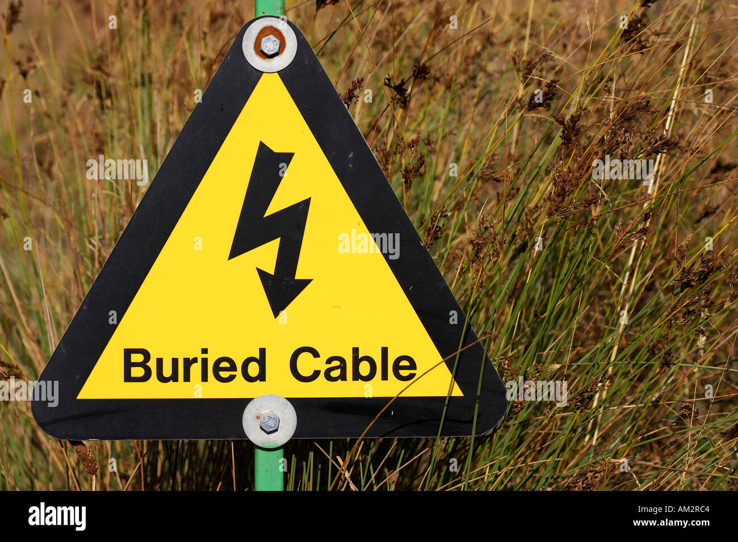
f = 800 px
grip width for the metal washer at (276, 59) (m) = 0.029
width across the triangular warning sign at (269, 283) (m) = 0.203
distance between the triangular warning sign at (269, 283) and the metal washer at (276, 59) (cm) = 11.8
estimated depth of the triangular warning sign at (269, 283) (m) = 0.418
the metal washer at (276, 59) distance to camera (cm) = 42.4
